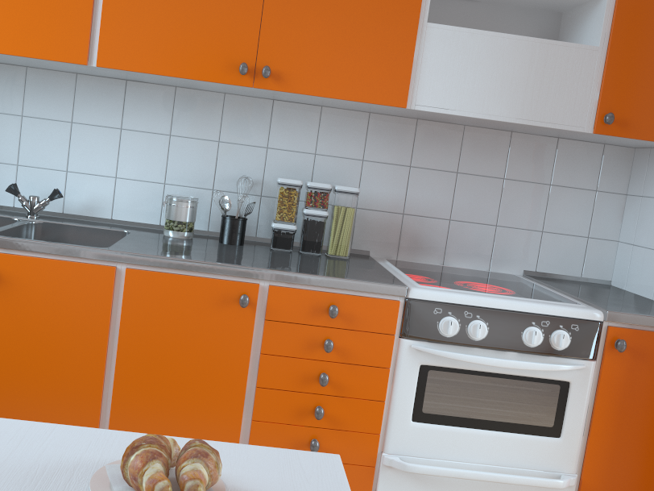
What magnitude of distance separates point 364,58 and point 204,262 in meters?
0.87

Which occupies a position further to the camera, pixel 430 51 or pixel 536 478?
pixel 430 51

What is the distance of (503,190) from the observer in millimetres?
2853

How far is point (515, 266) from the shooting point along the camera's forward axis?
290 centimetres

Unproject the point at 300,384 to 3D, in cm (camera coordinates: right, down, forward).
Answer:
(-8, 42, 217)

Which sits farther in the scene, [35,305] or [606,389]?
[606,389]

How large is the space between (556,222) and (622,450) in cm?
94

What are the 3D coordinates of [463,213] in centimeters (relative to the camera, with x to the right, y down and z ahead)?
(53, -13, 285)

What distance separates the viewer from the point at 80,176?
105 inches

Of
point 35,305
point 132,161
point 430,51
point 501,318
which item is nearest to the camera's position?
point 35,305

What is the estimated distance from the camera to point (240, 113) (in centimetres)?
270

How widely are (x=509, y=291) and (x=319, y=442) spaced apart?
0.78 m

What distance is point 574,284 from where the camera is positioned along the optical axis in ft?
9.20

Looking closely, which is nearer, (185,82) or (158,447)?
(158,447)

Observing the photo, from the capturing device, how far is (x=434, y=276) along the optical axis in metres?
2.48

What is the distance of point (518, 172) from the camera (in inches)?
112

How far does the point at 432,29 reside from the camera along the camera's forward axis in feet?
7.87

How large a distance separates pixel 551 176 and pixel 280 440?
1.50 meters

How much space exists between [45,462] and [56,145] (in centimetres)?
198

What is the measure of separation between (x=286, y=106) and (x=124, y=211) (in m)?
0.74

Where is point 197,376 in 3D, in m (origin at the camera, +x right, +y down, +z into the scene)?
(-0.39, 0.39, 2.13)

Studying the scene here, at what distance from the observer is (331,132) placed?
2749 millimetres

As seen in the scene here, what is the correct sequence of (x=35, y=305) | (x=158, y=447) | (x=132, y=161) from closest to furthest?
(x=158, y=447), (x=35, y=305), (x=132, y=161)
